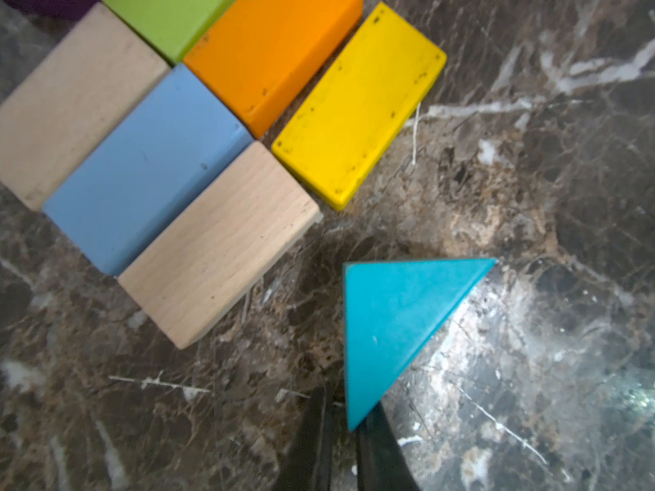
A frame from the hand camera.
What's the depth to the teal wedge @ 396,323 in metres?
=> 0.071
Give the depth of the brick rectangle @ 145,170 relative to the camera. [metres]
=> 0.088
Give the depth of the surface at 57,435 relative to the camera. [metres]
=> 0.101
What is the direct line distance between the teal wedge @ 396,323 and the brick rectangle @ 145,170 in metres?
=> 0.086
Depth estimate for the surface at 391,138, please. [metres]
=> 0.091
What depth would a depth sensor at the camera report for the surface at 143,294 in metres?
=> 0.087
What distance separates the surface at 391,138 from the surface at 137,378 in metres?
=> 0.118
